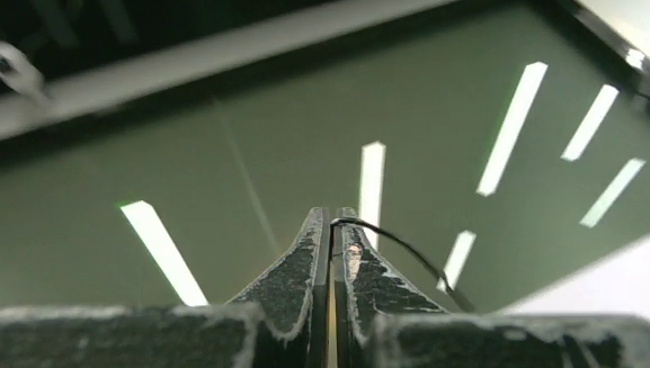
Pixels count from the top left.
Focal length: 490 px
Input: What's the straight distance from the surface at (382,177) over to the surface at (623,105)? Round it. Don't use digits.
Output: seventy-three centimetres
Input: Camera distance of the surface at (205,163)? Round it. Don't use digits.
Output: one hundred twenty-three centimetres
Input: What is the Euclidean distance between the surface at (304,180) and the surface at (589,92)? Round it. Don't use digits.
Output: eighty-six centimetres
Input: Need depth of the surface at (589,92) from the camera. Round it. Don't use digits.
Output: one hundred thirty-four centimetres
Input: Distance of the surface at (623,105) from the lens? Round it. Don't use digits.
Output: one hundred thirty-two centimetres
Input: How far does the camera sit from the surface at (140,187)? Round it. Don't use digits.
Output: one hundred twenty centimetres
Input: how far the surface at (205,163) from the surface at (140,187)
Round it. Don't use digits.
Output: sixteen centimetres
